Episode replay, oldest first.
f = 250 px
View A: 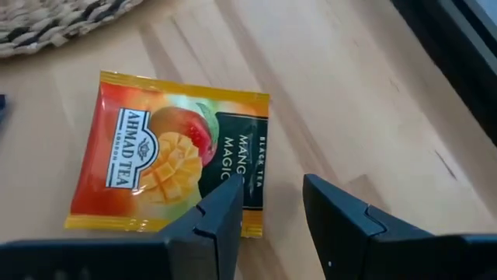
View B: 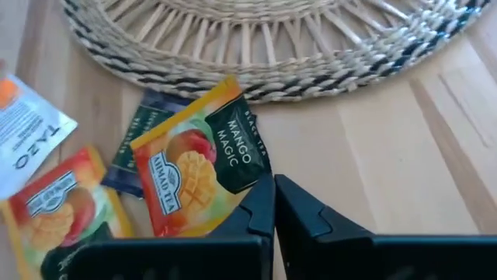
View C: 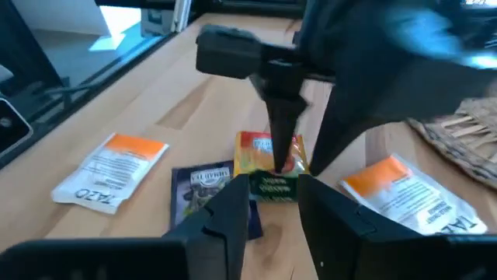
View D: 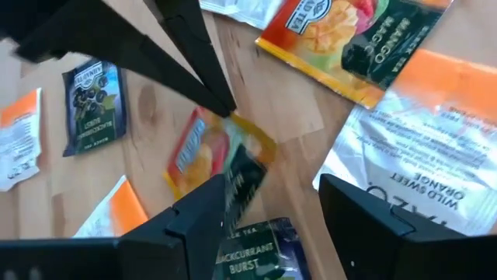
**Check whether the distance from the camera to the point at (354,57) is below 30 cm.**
Yes

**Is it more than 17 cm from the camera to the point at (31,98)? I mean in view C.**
Yes

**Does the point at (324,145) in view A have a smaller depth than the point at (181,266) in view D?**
No

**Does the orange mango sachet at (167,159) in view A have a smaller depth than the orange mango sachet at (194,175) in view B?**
Yes

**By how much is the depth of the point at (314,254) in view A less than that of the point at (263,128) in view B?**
4.4 cm

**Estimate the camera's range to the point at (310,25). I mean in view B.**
Around 16.2 cm

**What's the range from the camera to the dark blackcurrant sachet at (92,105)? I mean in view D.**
Around 19.6 cm

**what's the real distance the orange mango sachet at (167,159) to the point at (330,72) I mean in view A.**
Around 8.8 cm

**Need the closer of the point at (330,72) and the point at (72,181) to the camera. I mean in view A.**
The point at (72,181)

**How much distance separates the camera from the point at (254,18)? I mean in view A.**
Around 13.0 cm

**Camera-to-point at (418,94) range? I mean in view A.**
Around 12.7 cm

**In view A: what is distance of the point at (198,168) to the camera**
Around 10.4 cm

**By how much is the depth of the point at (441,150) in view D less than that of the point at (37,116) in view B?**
6.1 cm

